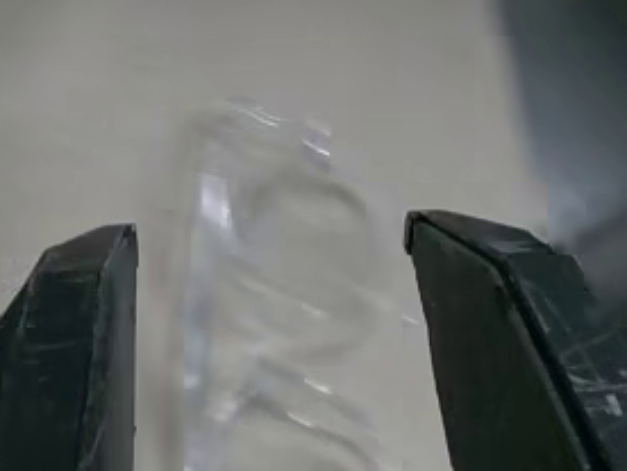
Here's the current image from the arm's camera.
For the surface at x=403, y=124 versus the surface at x=339, y=410, the deeper object is the surface at x=403, y=124.
Of the surface at x=35, y=412 and the surface at x=296, y=51, the camera is closer to the surface at x=35, y=412.
The camera sees the surface at x=503, y=240 at a depth of 4 in.
The straight-line distance between the surface at x=296, y=51 and the surface at x=339, y=410 is 4 in.
From where the picture was taken, the surface at x=512, y=199 is about 8 in away.
